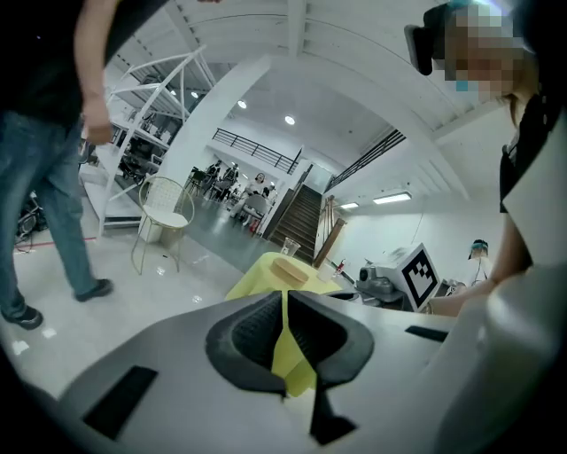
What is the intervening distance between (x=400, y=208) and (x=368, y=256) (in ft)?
4.828

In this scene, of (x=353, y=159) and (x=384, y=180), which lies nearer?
(x=384, y=180)

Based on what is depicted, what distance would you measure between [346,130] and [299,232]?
5036 millimetres

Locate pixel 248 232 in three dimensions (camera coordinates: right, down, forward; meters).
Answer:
(-0.755, 0.155, 2.801)

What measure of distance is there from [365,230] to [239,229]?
12.132ft

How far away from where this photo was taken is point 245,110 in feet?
19.439

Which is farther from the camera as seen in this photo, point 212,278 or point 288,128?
point 288,128

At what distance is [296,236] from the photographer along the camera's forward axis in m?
3.579

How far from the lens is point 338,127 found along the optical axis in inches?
191.41

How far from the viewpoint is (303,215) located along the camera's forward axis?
4.524 metres

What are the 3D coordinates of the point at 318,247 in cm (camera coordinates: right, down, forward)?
(94.9, 61.1, 356.5)

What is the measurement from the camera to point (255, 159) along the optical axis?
21.522 feet

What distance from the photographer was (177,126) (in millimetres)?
4414

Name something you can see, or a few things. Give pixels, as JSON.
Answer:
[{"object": "white wire chair", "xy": [163, 213]}, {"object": "container", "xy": [286, 270]}]

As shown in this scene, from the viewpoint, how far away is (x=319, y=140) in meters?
6.203

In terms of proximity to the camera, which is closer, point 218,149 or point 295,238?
point 295,238

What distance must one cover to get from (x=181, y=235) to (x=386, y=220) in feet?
14.008

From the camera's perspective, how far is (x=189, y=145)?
109.9cm
